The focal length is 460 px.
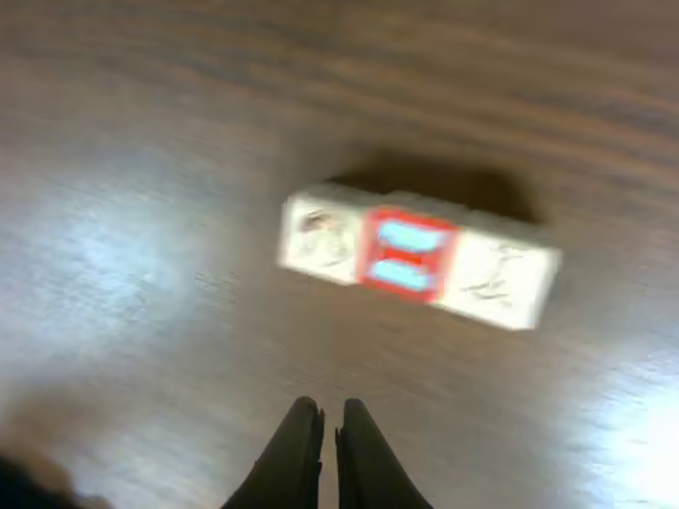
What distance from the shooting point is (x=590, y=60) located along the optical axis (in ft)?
0.501

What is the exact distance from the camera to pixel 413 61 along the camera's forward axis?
0.557 feet

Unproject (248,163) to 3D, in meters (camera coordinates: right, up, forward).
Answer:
(-0.041, 0.041, 0.204)

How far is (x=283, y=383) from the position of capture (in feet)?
0.766

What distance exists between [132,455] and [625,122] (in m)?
0.321

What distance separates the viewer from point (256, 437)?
250mm

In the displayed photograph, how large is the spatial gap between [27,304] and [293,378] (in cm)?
18.6

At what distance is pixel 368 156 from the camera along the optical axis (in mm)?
186

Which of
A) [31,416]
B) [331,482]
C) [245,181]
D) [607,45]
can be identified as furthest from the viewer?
[31,416]

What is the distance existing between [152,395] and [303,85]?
7.84 inches

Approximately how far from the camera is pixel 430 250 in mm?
157

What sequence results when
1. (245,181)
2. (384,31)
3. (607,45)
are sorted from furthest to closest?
1. (245,181)
2. (384,31)
3. (607,45)

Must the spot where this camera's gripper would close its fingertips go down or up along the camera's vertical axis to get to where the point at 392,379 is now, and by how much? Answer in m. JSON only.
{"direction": "down", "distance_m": 0.023}

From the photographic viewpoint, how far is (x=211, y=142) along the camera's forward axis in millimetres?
208

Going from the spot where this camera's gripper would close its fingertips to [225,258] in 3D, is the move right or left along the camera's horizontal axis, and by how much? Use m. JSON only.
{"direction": "left", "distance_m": 0.053}

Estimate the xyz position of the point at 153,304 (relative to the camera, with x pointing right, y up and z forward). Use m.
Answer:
(-0.102, -0.028, 0.248)

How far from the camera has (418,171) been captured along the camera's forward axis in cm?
18.1

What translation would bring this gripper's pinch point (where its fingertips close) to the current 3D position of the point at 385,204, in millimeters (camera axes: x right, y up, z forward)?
(20, 53, 74)

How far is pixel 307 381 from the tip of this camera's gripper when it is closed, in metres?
0.136

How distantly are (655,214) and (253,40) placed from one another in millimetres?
164

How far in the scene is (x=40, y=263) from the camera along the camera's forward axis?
269 mm

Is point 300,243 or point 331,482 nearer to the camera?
point 300,243

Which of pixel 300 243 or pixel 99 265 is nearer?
pixel 300 243

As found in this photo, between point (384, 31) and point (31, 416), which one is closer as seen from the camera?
point (384, 31)

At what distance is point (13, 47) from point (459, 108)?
228 millimetres

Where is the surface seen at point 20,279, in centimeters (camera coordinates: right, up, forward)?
(-20.0, -1.6, 28.0)
